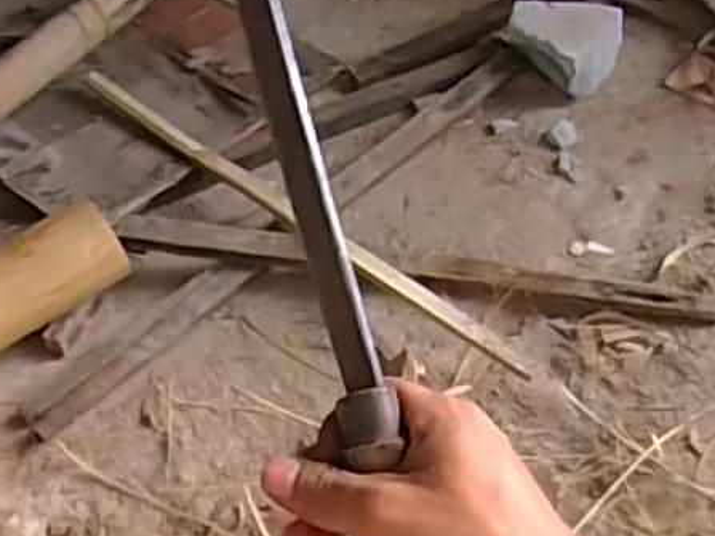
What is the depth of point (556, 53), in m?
1.105
